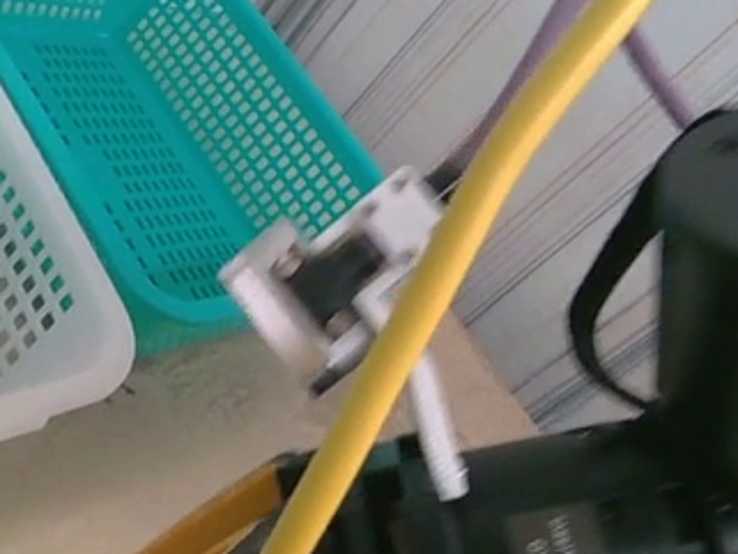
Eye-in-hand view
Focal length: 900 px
<question>Compare the depth of point (88,102) and point (677,403); which is closer to the camera?
A: point (88,102)
B: point (677,403)</question>
<answer>B: point (677,403)</answer>
<question>i need the depth for point (472,424)
A: 0.105m
B: 0.374m
C: 0.705m
D: 0.198m</question>
<answer>C: 0.705m</answer>
<question>Of the two, point (605,332) and point (10,31), which is closest to the camera?
A: point (605,332)
B: point (10,31)</question>
<answer>B: point (10,31)</answer>
<question>Tell me how far it is between point (677,403) and point (88,102).
A: 0.526m
B: 5.491m
C: 1.150m
D: 2.513m</question>
<answer>A: 0.526m</answer>
<question>How far away does point (272,116) sit from the point where this was shot?
A: 0.956m
B: 0.643m
C: 0.433m
D: 0.291m</question>
<answer>B: 0.643m</answer>
<question>Estimate depth: point (95,286).
A: 0.376m
B: 0.212m</question>
<answer>A: 0.376m</answer>
